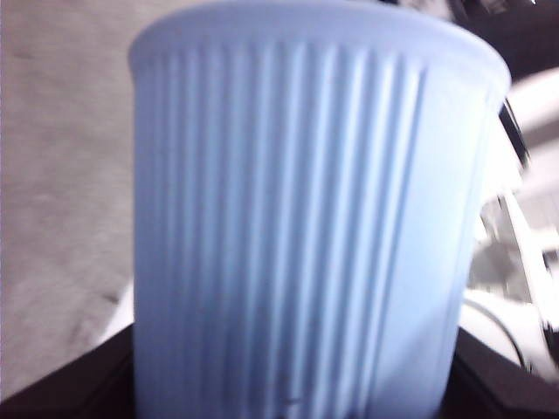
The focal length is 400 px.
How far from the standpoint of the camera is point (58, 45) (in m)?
0.27

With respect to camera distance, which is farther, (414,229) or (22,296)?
(22,296)

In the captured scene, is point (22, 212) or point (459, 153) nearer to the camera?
point (459, 153)

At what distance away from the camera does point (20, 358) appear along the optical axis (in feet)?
0.64

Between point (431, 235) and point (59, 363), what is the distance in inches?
8.56

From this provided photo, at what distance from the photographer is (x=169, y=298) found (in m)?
0.07

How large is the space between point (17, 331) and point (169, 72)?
0.20m

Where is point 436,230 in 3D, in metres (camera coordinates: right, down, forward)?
(0.024, 0.003, 0.066)

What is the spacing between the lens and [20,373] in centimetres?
19.3

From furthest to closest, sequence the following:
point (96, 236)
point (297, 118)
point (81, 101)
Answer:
1. point (81, 101)
2. point (96, 236)
3. point (297, 118)

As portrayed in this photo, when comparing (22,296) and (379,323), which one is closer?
(379,323)

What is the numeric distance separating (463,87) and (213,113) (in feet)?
0.13

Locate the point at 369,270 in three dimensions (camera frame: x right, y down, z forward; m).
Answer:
(0.012, 0.010, 0.063)

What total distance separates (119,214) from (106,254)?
2.9 cm

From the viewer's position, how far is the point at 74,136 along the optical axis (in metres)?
0.26

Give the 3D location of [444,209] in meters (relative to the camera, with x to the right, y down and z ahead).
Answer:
(0.025, 0.000, 0.066)

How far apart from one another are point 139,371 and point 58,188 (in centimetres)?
19.8

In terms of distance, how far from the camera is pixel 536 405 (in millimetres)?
64

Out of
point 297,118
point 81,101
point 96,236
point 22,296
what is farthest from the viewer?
point 81,101

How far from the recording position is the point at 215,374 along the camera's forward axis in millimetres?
65

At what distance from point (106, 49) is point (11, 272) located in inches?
7.18

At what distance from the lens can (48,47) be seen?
0.26 metres

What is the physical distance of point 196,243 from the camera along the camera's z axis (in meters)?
0.06
